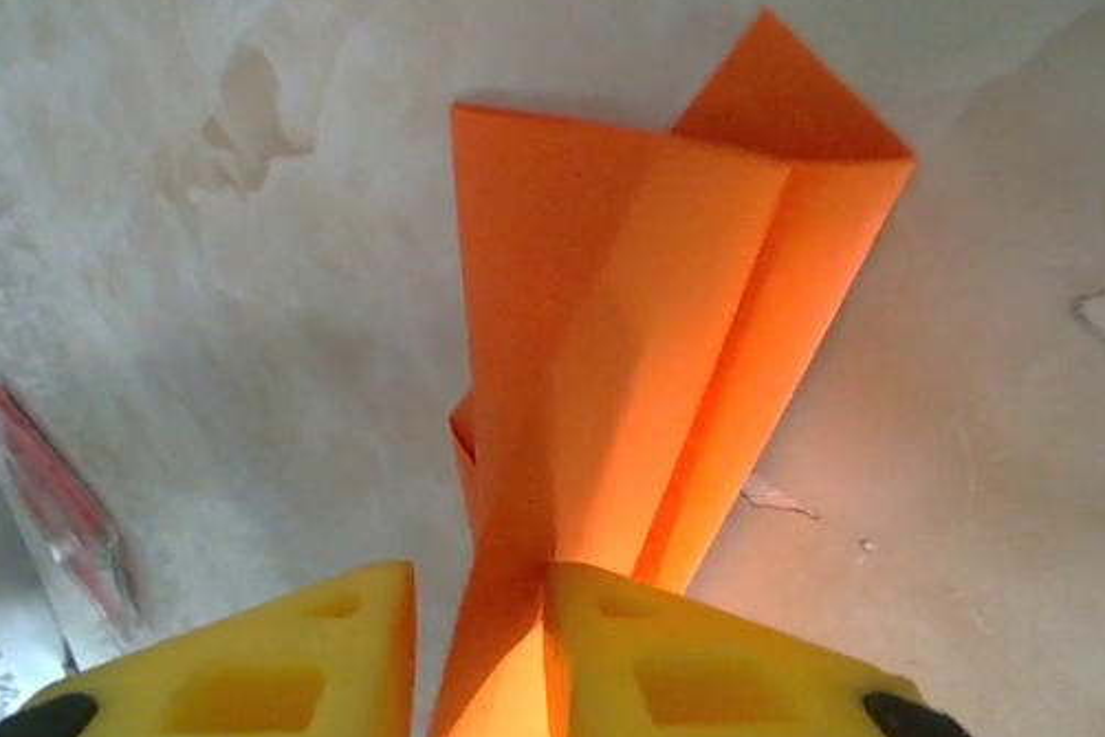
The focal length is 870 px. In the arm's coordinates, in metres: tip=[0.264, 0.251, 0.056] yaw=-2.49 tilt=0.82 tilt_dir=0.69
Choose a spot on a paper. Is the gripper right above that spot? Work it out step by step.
Paper: pixel (652, 313)
Going straight down, the gripper lands at: (531, 567)
Offset right in the image: about -0.004 m
Offset up in the image: about 0.022 m
Image right, in the arm's axes = (cos(yaw), sin(yaw)) = (cos(-2.49), sin(-2.49)) = (-0.795, -0.606)
Image up, in the arm's axes = (-sin(yaw), cos(yaw)) = (0.606, -0.795)
Move = offset right * image right + offset up * image up = -0.004 * (-0.795, -0.606) + 0.022 * (0.606, -0.795) = (0.017, -0.015) m
New position = tip + move = (0.264, 0.251) + (0.017, -0.015) = (0.281, 0.236) m
Distance to move = sqrt(0.017^2 + (-0.015)^2) = 0.023 m
Lined up (within 0.02 m)? 0.023 >= 0.02, so no
